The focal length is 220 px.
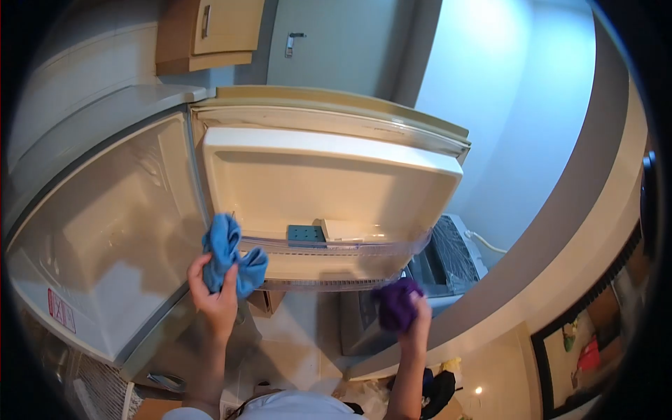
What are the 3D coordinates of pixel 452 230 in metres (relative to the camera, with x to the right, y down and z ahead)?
(0.575, 0.112, 0.886)

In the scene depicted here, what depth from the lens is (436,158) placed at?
1.137 ft

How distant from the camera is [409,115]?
1.129 ft

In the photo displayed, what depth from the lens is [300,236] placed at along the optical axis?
41.4 cm

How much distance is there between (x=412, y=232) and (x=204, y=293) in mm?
429

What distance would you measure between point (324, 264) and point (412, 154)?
0.353m

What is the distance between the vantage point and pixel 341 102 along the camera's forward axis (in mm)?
313

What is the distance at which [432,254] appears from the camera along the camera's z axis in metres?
0.802

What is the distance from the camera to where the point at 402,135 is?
0.336 meters

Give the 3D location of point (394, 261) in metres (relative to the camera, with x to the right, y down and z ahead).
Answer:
(0.183, 0.156, 0.576)

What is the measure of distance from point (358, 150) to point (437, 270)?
65.5cm

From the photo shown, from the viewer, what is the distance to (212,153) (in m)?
0.259

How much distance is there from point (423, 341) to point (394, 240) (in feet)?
0.817

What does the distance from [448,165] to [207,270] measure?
1.382ft

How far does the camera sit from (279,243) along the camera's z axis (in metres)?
0.396

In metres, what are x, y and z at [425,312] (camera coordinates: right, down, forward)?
(0.172, 0.191, 0.326)

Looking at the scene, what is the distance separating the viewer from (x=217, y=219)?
26.0 centimetres
